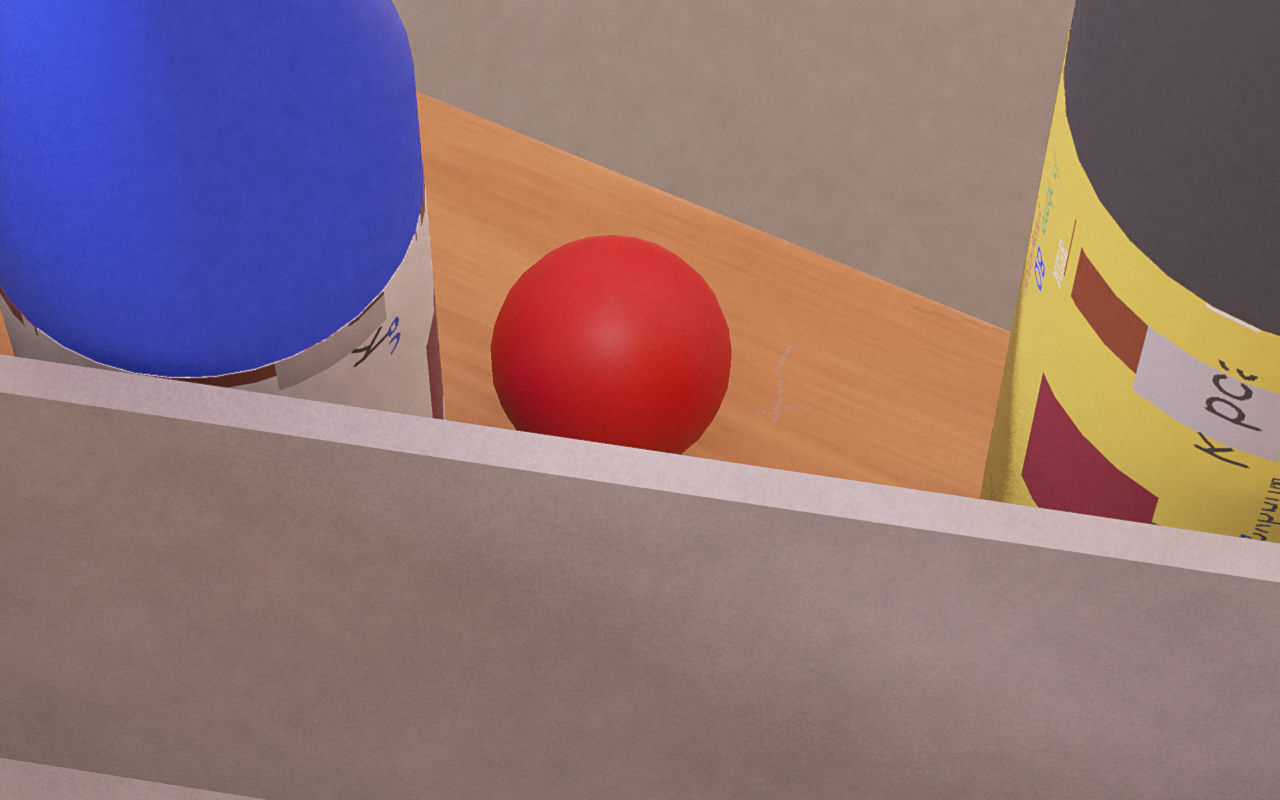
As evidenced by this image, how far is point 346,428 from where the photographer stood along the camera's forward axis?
413 mm

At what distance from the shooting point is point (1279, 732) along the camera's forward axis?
1.431 feet

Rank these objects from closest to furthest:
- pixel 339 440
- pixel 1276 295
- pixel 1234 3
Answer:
1. pixel 1234 3
2. pixel 1276 295
3. pixel 339 440

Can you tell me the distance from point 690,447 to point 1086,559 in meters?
0.153

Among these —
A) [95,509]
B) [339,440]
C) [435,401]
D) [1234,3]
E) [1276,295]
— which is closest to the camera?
[1234,3]

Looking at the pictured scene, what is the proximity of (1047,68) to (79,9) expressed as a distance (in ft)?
1.962

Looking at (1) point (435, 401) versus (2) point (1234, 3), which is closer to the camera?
(2) point (1234, 3)

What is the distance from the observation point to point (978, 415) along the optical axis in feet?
1.819

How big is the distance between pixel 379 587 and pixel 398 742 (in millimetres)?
49

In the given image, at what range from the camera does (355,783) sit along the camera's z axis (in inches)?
19.76

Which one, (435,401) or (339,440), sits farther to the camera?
(435,401)

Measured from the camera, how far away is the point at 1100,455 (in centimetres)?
43.0

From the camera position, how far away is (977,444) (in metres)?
0.551

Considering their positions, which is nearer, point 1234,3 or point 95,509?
point 1234,3

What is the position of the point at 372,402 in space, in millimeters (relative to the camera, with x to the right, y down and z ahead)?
(-37, 0, 447)

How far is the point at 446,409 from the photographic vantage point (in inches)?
21.83

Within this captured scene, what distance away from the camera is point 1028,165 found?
3.241 ft

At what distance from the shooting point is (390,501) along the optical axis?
1.387 ft

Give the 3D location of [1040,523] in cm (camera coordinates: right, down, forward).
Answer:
(5.0, 1.5, 40.6)

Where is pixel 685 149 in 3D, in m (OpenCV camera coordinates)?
(0.015, -0.082, 1.067)

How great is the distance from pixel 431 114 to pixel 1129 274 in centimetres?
21.7

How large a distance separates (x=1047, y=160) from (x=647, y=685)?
9.5cm

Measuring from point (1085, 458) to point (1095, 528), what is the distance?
0.098 feet
